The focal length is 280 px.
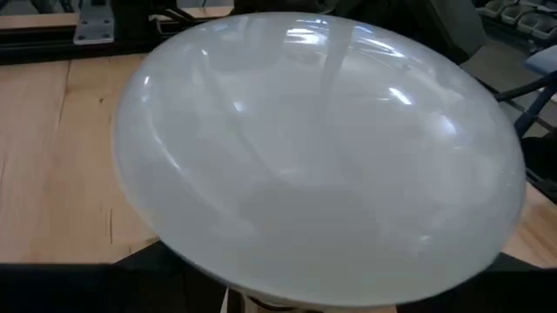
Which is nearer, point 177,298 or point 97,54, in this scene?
point 177,298

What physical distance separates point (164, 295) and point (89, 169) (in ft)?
0.89

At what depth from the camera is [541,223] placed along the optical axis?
26.1 cm

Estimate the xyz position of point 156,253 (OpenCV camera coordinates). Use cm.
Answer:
(-2.8, 2.1, 6.3)

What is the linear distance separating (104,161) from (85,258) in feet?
0.34

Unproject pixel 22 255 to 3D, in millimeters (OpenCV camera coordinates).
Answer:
(-190, 70, 205)

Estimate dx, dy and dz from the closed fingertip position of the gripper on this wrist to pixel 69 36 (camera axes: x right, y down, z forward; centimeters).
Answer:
(-32.1, -19.9, 30.0)

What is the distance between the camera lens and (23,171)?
257 mm

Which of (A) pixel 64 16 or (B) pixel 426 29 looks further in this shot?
(A) pixel 64 16

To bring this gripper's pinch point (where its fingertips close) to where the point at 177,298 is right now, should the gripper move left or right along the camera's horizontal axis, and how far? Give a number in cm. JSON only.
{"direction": "left", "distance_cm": 3.0}

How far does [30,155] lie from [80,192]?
0.08 meters

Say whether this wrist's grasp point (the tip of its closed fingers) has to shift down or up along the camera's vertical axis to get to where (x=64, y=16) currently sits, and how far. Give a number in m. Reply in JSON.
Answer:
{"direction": "up", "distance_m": 0.264}

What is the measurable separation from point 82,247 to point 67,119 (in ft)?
0.57

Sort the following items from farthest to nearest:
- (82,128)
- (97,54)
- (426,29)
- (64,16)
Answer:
(64,16) → (97,54) → (82,128) → (426,29)

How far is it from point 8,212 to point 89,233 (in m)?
0.07

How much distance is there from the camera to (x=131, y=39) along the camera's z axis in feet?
1.36

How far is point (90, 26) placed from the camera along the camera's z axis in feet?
1.37

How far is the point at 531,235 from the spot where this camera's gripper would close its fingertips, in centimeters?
26.2

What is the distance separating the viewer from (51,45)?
0.39 metres

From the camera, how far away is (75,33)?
0.41 m

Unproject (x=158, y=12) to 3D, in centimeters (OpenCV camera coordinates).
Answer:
(-18.9, -22.8, 43.4)

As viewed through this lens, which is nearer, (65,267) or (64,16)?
(65,267)

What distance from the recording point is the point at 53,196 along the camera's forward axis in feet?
0.79

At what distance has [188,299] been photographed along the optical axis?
2.39 inches

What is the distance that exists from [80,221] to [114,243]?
38 millimetres

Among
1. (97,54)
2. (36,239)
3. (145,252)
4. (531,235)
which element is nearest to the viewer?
(145,252)

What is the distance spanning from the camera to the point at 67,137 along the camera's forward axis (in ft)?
0.96
